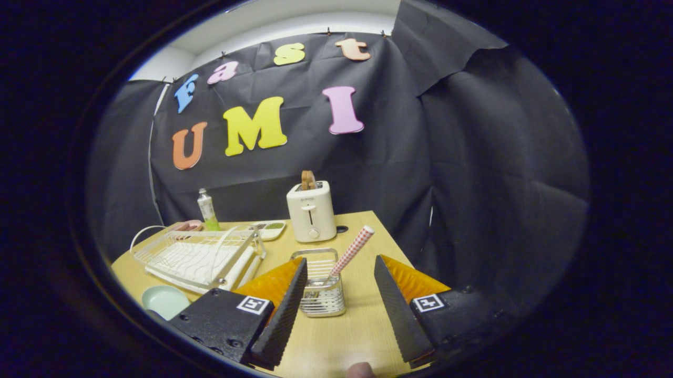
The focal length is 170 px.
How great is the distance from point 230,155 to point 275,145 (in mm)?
262

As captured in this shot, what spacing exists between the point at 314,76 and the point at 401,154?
2.225ft

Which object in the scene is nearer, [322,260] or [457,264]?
[322,260]

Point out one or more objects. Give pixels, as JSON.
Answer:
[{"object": "basket", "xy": [320, 283]}]

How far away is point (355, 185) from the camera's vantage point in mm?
815

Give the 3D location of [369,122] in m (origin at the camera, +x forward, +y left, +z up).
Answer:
(0.767, -0.141, 0.405)

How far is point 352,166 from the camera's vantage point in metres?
0.80

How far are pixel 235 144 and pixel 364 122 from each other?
2.209ft

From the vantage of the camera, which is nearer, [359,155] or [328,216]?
[328,216]

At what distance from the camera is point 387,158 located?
2.636 feet

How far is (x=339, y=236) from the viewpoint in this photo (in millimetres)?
508

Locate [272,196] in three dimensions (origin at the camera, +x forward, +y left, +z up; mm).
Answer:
(778, 335, -18)

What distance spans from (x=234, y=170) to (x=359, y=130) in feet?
2.20

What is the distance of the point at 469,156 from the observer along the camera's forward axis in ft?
1.67

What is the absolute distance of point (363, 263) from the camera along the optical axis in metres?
0.34

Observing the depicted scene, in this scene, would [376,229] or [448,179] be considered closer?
[376,229]

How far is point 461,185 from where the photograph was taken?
585 mm

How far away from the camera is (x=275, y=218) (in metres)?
0.80
